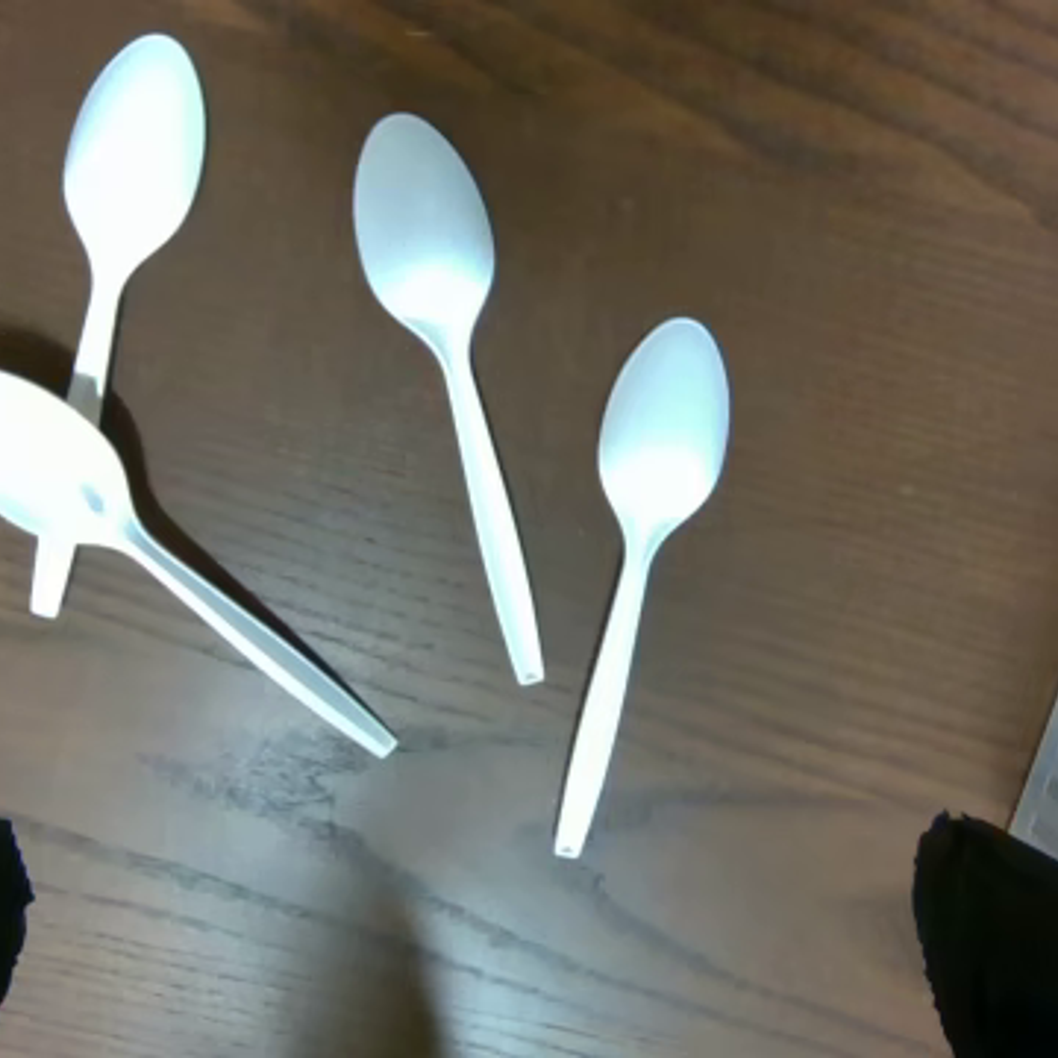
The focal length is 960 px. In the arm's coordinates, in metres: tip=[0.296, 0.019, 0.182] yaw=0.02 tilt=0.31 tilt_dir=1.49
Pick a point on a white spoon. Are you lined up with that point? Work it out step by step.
White spoon: pixel (424, 230)
Where the gripper would land: (435, 547)
Error right in the image ≈ -0.003 m
Error up in the image ≈ 0.090 m
Image right, in the arm's axes = (cos(yaw), sin(yaw)) = (cos(0.02), sin(0.02)) = (1.000, 0.020)
Image up, in the arm's axes = (-sin(yaw), cos(yaw)) = (-0.020, 1.000)
Move = error right × image right + error up × image up = -0.003 × (1.000, 0.020) + 0.090 × (-0.020, 1.000) = (-0.005, 0.090) m
Target = tip + move = (0.296, 0.019) + (-0.005, 0.090) = (0.291, 0.109) m
Length of the move = √((-0.005)² + 0.090²) = 0.090 m
Lined up (within 0.02 m)? 0.090 ≥ 0.02, so no
